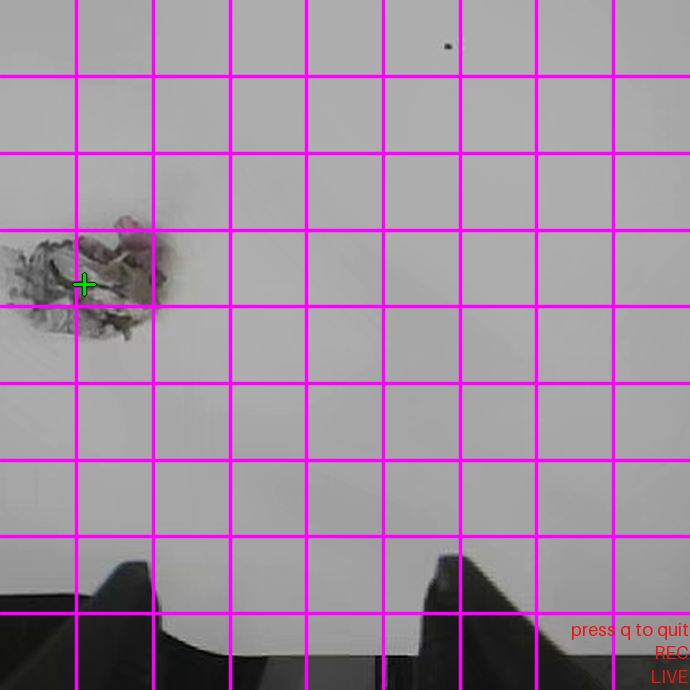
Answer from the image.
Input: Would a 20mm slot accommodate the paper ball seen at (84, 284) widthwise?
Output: No.
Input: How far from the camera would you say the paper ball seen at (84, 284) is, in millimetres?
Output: 299
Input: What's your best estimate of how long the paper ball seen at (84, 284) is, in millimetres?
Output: 53
